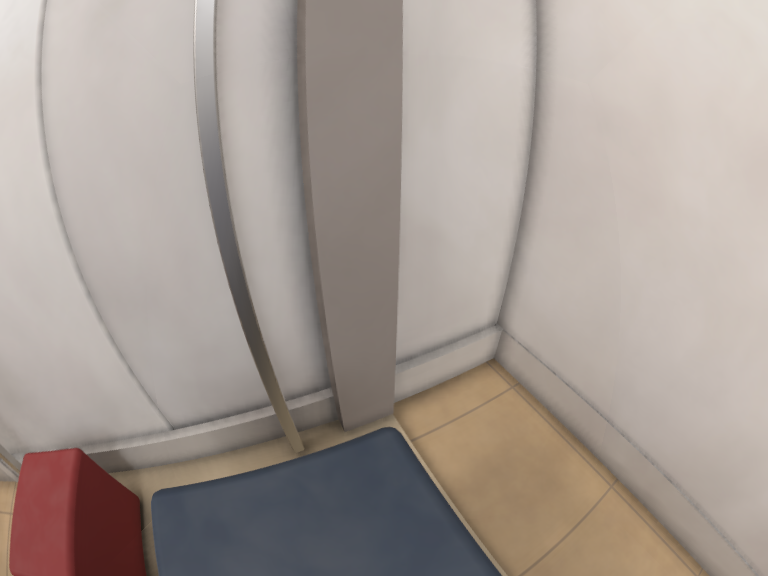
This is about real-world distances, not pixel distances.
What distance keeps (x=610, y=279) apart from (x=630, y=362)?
0.463 feet

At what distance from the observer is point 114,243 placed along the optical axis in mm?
247

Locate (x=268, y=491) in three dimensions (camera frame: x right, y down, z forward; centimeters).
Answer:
(-7.3, 12.9, 15.2)

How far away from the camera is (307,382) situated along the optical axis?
0.48m

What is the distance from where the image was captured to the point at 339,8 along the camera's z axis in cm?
19.4

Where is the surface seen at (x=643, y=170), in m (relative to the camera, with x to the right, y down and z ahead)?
(0.357, -0.161, 0.284)

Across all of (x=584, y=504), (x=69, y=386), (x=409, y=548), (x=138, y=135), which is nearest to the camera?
(x=409, y=548)

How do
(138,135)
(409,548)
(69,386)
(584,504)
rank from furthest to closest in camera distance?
(584,504)
(69,386)
(138,135)
(409,548)

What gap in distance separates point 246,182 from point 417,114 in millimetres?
228

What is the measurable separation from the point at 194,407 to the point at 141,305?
0.20 metres

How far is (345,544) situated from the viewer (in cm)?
12.6

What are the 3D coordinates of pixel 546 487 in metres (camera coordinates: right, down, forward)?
(0.288, 0.353, 0.398)

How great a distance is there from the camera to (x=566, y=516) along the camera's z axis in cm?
34.2

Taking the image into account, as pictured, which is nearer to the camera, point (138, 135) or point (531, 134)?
point (138, 135)

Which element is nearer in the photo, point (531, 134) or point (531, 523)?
point (531, 523)

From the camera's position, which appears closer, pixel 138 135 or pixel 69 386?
pixel 138 135

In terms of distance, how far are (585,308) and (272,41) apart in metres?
0.59

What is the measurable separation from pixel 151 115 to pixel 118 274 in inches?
7.41

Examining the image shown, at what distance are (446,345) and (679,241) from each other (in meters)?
0.47

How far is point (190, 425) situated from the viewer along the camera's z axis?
41.4cm

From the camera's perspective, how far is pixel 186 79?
209 mm

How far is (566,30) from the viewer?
290mm

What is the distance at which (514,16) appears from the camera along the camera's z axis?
1.016 ft
